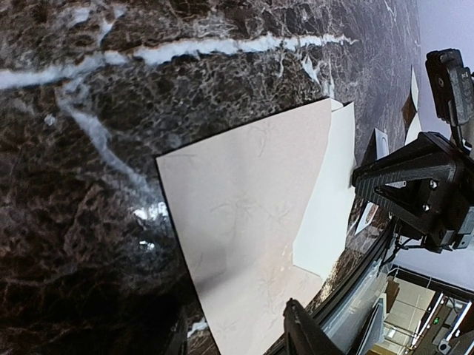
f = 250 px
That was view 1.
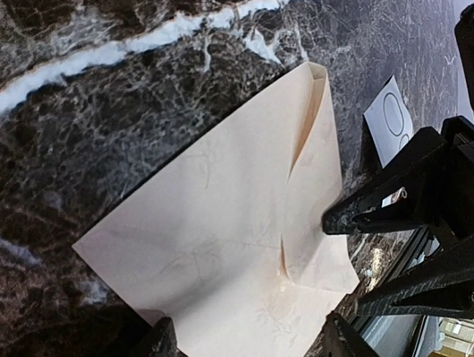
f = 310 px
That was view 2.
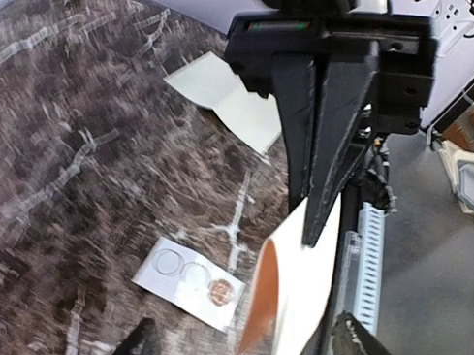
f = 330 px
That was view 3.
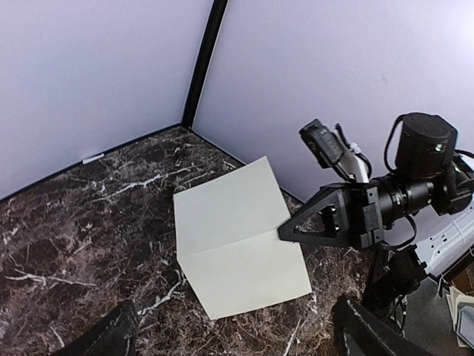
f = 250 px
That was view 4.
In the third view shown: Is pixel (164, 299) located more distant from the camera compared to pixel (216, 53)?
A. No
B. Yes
A
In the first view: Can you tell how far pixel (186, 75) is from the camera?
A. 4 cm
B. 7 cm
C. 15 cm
B
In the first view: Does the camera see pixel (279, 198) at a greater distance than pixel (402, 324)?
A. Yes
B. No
B
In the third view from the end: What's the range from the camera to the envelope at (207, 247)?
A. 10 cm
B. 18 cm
A
